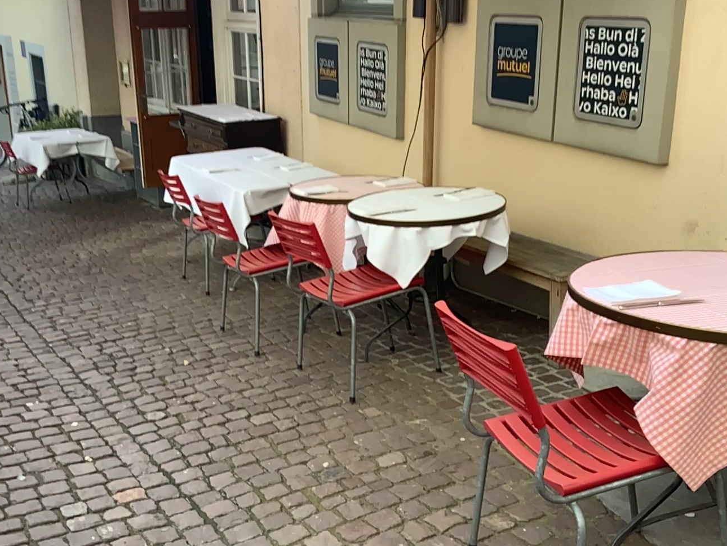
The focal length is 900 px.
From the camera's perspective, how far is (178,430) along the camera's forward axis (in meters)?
3.52

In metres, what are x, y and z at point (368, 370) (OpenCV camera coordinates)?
(0.02, 0.44, 4.05)

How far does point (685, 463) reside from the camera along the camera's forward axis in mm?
2013

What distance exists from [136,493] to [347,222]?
4.97ft

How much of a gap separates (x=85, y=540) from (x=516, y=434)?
1.37 m

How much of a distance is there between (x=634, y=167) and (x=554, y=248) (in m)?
0.76

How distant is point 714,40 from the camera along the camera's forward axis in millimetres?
3485

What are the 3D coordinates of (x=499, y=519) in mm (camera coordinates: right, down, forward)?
(404, 729, 2657)

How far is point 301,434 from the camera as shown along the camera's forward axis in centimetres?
342

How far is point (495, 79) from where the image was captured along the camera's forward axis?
481 centimetres

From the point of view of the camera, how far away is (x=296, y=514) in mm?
2798

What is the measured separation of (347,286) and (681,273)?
172 cm

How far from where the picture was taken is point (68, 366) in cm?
435

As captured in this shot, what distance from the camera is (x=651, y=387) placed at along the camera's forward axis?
203 centimetres

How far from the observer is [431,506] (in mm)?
2790

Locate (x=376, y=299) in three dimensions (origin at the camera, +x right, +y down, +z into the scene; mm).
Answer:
(58, 112, 3864)
